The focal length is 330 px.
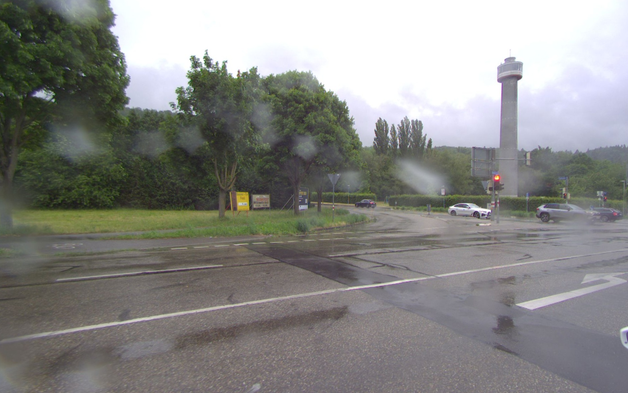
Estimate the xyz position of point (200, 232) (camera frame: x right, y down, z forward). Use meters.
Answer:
(-4.55, 1.39, 13.25)

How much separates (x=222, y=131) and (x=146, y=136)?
30663 mm

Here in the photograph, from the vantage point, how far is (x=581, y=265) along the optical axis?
24.7 feet

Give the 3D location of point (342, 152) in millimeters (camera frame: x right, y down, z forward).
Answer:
(2339, -3471, 27369)

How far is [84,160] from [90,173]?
57.2 inches

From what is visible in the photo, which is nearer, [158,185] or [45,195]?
[45,195]

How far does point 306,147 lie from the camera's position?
77.3 ft

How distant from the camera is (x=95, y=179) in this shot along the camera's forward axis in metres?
38.0

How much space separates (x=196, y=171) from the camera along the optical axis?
18423 millimetres

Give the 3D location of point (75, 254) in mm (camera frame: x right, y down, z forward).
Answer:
(-6674, 1553, 9288)

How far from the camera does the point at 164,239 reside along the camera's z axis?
11972 millimetres

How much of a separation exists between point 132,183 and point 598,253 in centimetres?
4238

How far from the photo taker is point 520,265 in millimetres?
7497

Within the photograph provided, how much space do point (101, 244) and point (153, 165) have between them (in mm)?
34681

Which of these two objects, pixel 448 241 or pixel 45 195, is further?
pixel 45 195

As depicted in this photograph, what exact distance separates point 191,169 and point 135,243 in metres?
7.77

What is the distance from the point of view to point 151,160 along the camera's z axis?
137 feet

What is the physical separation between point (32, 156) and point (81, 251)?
110 feet

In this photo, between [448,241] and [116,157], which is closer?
[448,241]

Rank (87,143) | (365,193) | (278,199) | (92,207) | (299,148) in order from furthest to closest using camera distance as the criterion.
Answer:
(365,193)
(278,199)
(87,143)
(92,207)
(299,148)

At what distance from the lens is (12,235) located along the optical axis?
1177cm

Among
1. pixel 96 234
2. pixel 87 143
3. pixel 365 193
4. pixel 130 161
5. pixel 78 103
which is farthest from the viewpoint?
pixel 365 193

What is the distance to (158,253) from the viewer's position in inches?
490
